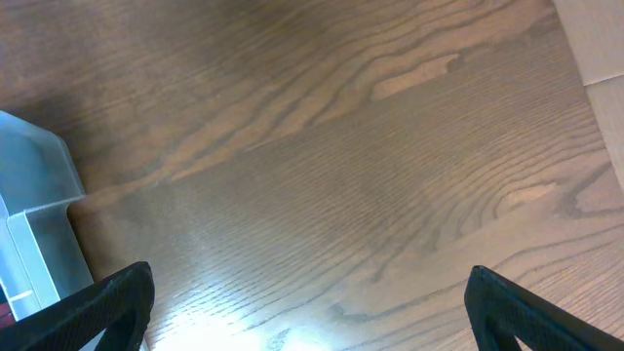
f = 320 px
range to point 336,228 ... 0.332m.
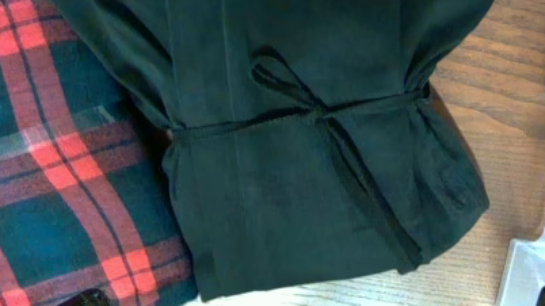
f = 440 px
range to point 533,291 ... 0.287m.
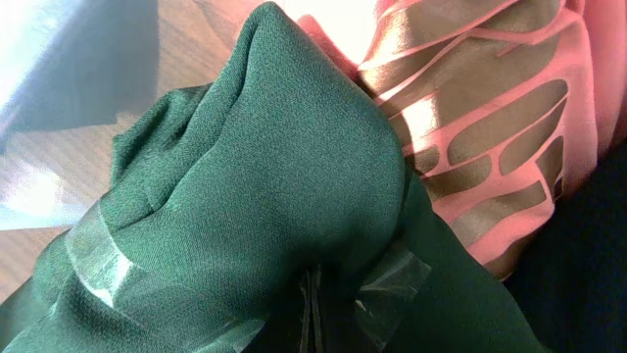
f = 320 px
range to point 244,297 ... 0.083m.
